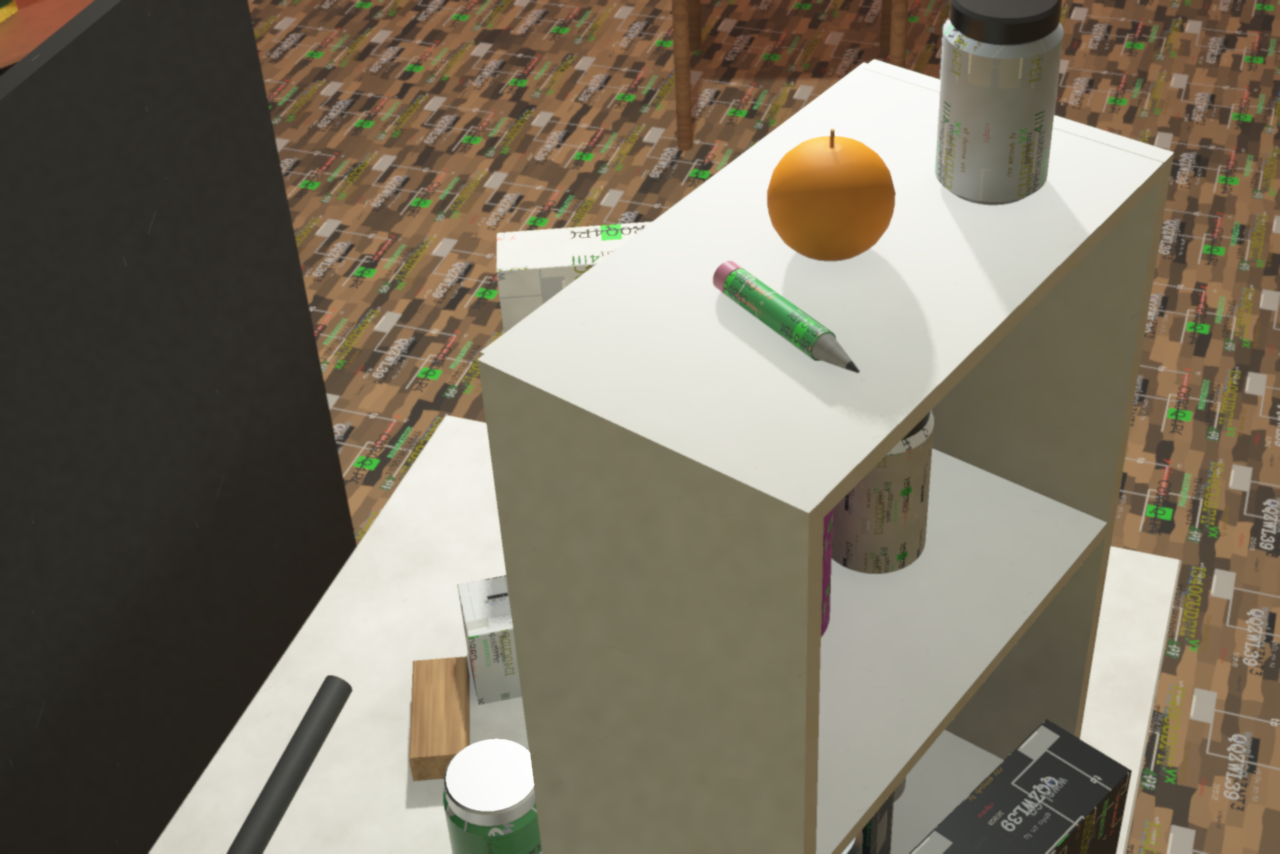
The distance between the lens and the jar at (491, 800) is 119 centimeters.
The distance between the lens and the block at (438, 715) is 141 centimeters.
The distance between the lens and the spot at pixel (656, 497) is 86 centimeters.
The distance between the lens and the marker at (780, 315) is 89 centimeters.
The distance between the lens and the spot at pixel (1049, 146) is 97 centimeters.
